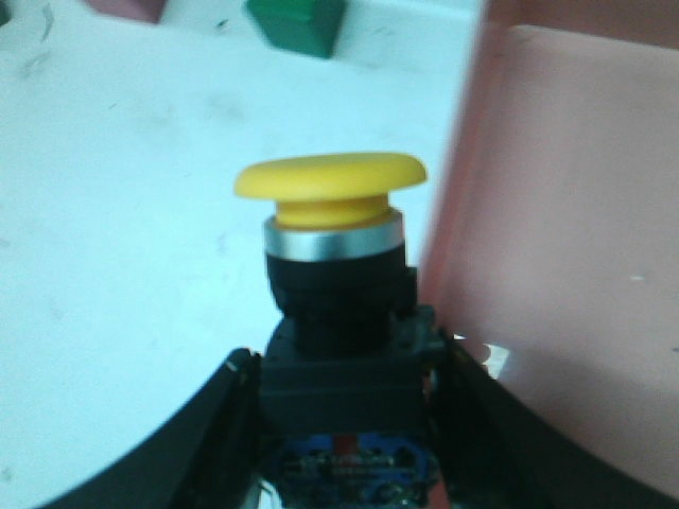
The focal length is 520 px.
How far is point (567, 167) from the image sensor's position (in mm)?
327

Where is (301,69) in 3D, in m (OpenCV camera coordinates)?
(-0.025, -0.125, 0.378)

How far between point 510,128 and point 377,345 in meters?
0.275

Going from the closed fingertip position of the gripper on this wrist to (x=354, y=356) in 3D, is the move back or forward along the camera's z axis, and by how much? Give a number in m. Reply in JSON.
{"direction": "back", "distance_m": 0.018}

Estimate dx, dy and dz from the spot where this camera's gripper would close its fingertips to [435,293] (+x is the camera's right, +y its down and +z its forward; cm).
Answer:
(5.9, 0.0, 20.7)

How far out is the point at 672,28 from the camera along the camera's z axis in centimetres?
30.9

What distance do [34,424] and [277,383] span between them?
352 mm

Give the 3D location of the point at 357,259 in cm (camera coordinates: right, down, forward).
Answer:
(0.4, 0.3, 9.4)

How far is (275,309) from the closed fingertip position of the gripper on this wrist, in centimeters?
23.9

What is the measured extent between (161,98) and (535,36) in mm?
268

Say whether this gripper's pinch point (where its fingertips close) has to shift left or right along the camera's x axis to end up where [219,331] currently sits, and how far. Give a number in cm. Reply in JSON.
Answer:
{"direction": "left", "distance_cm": 8.2}

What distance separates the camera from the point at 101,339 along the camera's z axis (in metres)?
0.371

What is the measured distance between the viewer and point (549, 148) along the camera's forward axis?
0.331m

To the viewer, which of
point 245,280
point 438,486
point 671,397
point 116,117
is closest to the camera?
point 438,486

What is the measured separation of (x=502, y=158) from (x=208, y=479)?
30.6 cm

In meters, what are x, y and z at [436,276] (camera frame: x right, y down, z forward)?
(0.061, 0.021, 0.315)

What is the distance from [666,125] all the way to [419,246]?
165 millimetres

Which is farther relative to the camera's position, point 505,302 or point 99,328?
point 99,328

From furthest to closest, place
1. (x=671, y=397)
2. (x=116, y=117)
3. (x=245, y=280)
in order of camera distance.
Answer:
(x=116, y=117) > (x=245, y=280) > (x=671, y=397)

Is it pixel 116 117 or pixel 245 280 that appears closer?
pixel 245 280

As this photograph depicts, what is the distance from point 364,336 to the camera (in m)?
0.100

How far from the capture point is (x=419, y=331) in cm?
10.4

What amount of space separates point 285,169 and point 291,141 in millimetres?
284

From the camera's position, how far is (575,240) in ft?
1.042

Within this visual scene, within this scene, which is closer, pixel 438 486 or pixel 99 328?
pixel 438 486

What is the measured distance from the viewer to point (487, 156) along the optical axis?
33.7 cm

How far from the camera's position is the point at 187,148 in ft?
1.262
